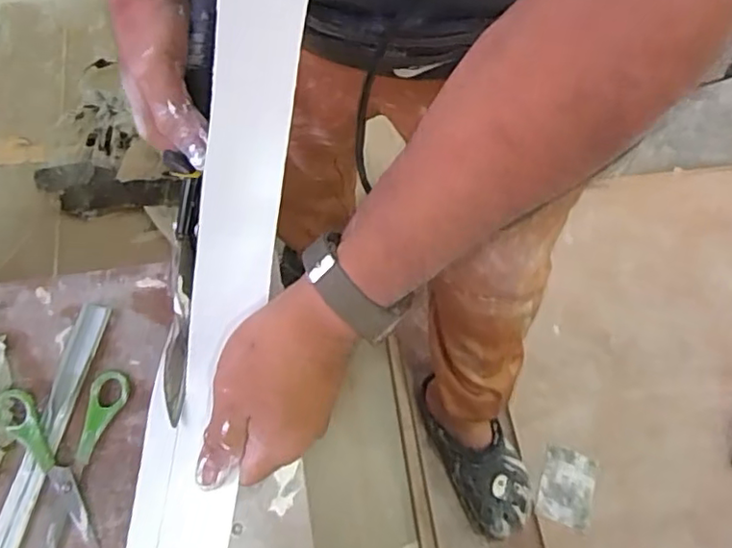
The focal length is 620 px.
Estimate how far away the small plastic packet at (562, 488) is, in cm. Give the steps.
Edge pixels: (575, 450), (558, 524)
True span ~ 11.2 cm
Apparent span = sqrt((575 - 558)**2 + (524 - 450)**2) = 76 px
Distance = focal length * true span / apparent span = 620 * 11.2 / 76 = 91.4 cm
